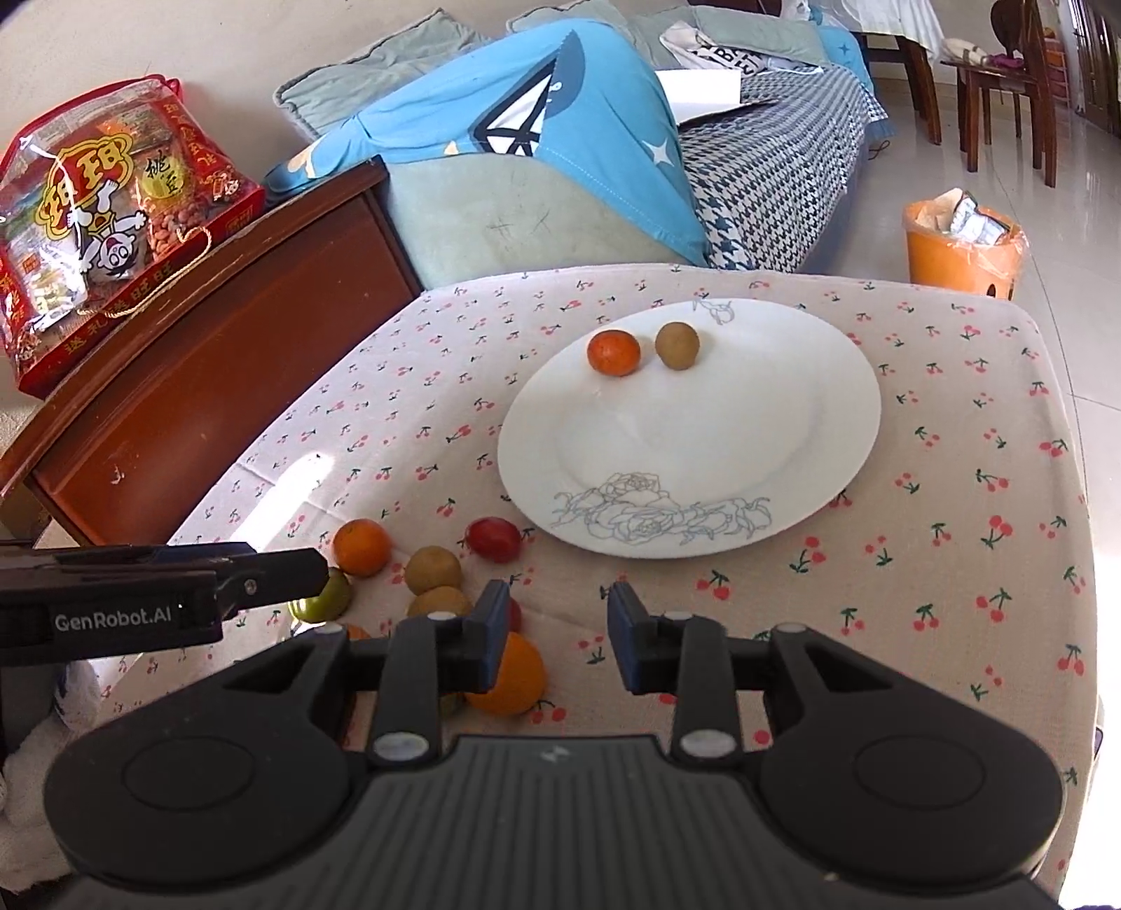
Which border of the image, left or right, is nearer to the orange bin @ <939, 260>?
Right.

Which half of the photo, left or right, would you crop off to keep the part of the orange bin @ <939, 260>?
Left.

